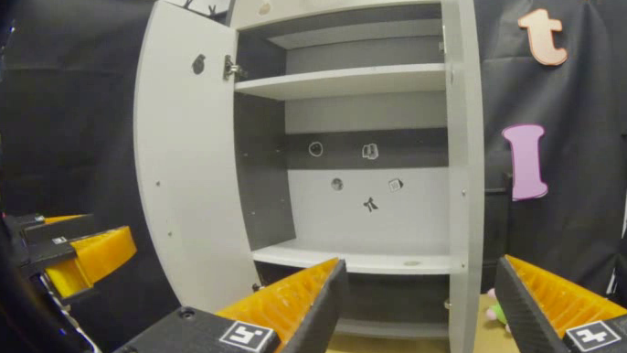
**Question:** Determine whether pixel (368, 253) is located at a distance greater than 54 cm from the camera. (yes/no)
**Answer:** yes

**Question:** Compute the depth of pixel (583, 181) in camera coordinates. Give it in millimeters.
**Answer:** 780 mm

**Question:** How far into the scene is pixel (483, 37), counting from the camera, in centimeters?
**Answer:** 88.8 cm

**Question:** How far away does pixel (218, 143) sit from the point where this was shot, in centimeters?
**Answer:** 64.8 cm

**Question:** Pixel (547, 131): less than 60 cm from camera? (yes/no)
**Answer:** no

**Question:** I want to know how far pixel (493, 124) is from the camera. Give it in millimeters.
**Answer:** 910 mm

